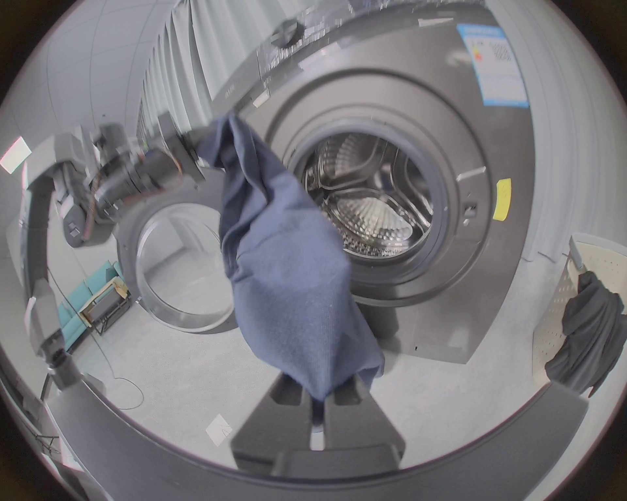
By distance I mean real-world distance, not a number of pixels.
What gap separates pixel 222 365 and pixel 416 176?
1.017m

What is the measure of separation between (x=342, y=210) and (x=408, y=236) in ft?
0.864

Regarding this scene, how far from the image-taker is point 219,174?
12.38 inches

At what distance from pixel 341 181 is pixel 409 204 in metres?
0.250

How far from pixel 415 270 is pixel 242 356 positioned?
2.401 feet

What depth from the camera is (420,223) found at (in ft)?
1.639

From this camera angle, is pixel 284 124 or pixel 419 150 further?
pixel 284 124

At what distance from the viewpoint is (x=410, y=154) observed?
0.194 meters

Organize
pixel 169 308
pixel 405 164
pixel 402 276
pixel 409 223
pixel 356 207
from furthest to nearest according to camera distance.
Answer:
pixel 356 207
pixel 409 223
pixel 405 164
pixel 169 308
pixel 402 276

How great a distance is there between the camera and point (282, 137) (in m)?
0.287

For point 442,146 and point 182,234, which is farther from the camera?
point 182,234

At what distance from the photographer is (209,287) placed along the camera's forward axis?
382mm

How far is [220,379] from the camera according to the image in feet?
1.736

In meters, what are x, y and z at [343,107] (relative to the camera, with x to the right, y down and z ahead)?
(0.043, -0.213, 0.206)

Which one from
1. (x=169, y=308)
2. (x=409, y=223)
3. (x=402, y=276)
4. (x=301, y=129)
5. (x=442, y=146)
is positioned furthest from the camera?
(x=409, y=223)

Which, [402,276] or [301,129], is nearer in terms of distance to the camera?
[301,129]

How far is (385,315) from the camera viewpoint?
1.268 feet

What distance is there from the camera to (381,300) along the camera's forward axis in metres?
0.369

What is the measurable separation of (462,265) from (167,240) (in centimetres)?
57.9

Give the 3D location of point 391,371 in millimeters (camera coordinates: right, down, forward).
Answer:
(235, 372, 418)

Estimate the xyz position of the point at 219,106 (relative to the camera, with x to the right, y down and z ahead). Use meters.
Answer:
(-0.227, -0.344, 0.296)

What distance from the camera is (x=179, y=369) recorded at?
590 mm

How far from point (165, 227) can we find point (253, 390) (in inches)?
23.19
